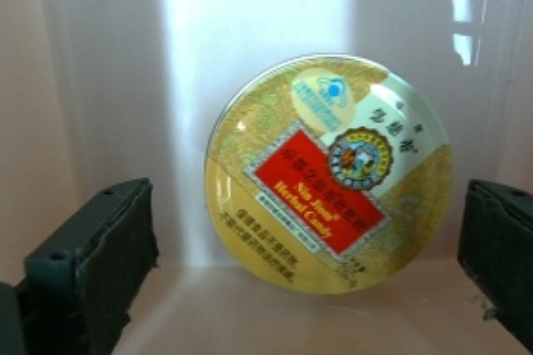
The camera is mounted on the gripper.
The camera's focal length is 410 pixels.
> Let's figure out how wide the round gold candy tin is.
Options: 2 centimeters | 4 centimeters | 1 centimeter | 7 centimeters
7 centimeters
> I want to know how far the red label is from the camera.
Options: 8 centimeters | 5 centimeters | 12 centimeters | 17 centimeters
12 centimeters
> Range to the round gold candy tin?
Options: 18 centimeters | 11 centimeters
11 centimeters
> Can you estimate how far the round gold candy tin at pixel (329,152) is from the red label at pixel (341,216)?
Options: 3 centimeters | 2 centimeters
2 centimeters
